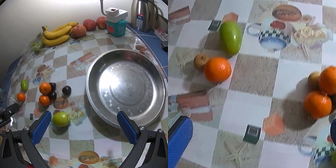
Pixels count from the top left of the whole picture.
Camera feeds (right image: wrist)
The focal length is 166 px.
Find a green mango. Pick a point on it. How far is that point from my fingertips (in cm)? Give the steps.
Where the fingertips would meet: at (259, 111), depth ≈ 13.1 cm
Green mango: at (230, 36), depth ≈ 24.0 cm
Forward = object depth - fingertip depth = 24.0 - 13.1 = 10.9 cm
Right of the fingertips ≈ -4.3 cm
Down from the fingertips ≈ -8.2 cm
Straight-line distance = √(forward² + right² + down²) = √(10.9² + (-4.3)² + (-8.2)²) = 14.3 cm
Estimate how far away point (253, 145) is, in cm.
20.4
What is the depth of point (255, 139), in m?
0.207
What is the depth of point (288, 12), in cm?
28.2
